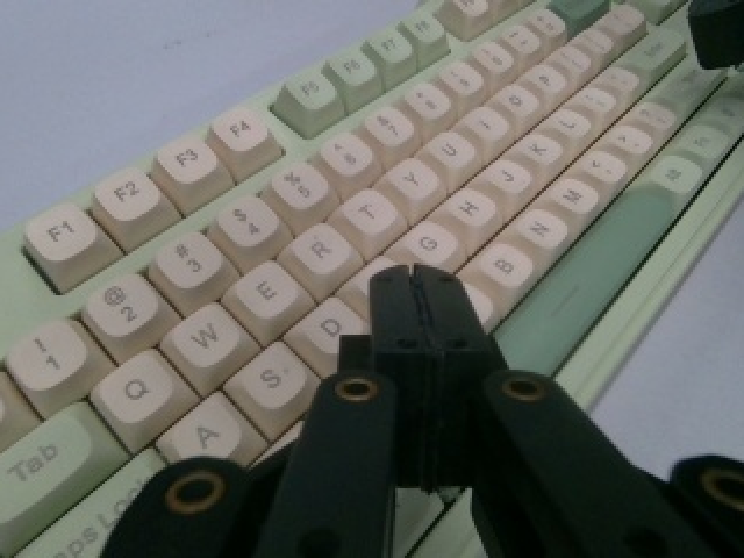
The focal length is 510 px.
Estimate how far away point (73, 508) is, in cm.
10.2
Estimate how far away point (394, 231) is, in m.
0.15
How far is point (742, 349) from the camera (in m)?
0.16
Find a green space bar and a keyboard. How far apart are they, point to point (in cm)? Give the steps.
Green space bar: at (554, 317), depth ≈ 13.3 cm
Keyboard: at (512, 145), depth ≈ 17.4 cm
Gap across the image ≈ 5.6 cm
Depth gap = 17.4 - 13.3 = 4.1 cm
Total distance = √(gap across the image² + depth gap²) = √(5.6² + 4.1²) = 6.9 cm
